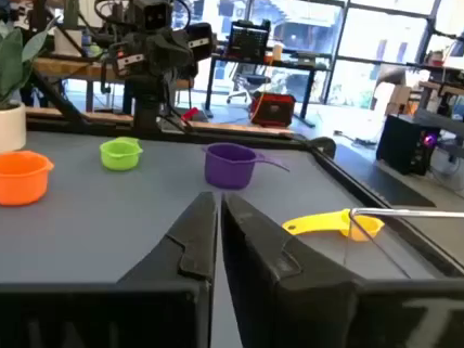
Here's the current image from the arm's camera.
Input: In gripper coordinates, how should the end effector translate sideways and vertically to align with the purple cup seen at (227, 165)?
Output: right: 45 millimetres, down: 157 millimetres
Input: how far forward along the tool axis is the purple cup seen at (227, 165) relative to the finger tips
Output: 412 millimetres
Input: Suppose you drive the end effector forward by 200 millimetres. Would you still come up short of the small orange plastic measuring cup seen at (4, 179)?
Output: yep
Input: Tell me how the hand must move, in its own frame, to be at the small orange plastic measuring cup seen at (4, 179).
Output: left: 229 millimetres, down: 120 millimetres, forward: 279 millimetres
